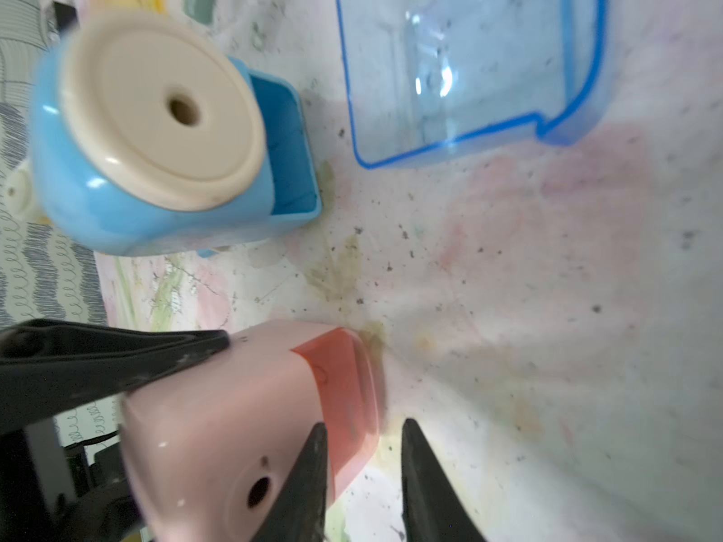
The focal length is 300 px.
The extra depth of the point at [27, 293] over the point at [683, 289] is 41 centimetres.
Looking through the camera, the point at [719, 446] is about 7 centimetres away.
The range from the camera to the point at [323, 53] is 12 centimetres.
The direct distance between the point at [719, 446] and the point at [712, 245] works out to 4 centimetres.
The point at [326, 123] is at a depth of 13 centimetres.
